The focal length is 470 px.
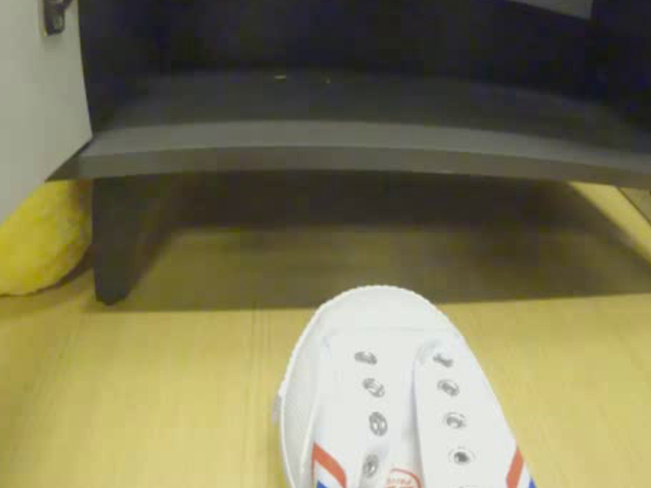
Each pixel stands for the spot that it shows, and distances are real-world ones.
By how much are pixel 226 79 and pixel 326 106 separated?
0.468 feet

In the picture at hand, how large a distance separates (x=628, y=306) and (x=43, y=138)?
42.3 cm

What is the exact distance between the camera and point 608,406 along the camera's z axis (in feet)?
0.763

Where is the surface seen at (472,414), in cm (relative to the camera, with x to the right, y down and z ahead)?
(5.7, 7.4, 16.0)

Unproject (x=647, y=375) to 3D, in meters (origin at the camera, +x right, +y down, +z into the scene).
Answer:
(0.228, 0.100, 0.254)

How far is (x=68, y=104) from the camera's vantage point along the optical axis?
205 millimetres

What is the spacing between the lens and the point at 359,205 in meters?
0.427

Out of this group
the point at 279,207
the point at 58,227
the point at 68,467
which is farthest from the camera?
the point at 279,207

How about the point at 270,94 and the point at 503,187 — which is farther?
the point at 503,187

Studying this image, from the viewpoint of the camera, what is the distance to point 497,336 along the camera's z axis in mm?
286

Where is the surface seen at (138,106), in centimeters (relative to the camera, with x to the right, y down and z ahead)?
(-13.4, -11.5, 30.1)

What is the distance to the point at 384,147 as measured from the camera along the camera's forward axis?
23.0 centimetres

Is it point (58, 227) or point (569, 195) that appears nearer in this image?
point (58, 227)

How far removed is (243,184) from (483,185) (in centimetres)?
25.7

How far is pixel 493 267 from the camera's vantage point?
0.353m

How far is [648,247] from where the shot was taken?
404 mm

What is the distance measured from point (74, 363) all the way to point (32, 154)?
0.151 metres

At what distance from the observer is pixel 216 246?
0.360 meters

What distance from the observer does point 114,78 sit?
0.287 meters

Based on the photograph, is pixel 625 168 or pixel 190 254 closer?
pixel 625 168

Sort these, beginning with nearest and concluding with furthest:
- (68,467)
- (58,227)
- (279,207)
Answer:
(68,467) → (58,227) → (279,207)

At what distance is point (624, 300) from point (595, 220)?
0.493 feet

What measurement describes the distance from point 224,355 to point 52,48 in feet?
0.719
